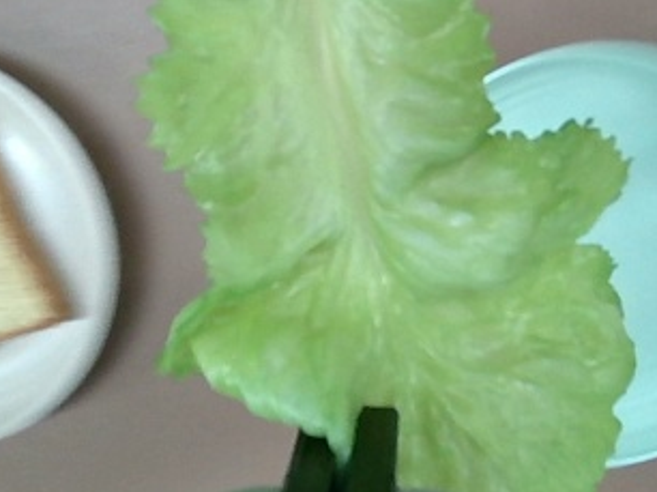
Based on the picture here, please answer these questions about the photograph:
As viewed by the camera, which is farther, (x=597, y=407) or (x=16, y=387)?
(x=16, y=387)

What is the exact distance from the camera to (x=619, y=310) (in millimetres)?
162

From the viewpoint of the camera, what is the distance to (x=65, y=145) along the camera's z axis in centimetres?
39.2

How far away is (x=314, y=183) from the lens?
0.147 metres

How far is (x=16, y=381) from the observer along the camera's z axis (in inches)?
17.27

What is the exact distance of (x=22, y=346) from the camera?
437 millimetres

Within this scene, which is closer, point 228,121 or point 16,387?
point 228,121

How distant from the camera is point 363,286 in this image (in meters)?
0.152

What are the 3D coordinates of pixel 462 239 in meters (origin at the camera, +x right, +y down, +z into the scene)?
(0.024, -0.001, 0.147)

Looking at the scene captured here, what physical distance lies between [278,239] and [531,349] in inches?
2.06

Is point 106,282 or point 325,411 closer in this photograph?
point 325,411

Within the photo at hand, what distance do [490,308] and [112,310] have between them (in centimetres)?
31.6

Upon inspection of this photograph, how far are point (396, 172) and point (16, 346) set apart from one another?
344mm

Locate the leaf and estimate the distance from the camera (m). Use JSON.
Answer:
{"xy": [361, 237], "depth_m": 0.150}

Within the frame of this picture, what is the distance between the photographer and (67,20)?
0.402m

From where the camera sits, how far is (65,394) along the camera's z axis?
425mm

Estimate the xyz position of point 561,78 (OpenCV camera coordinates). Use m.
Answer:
(0.105, -0.075, 0.361)

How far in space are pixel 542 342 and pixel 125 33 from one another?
303 millimetres
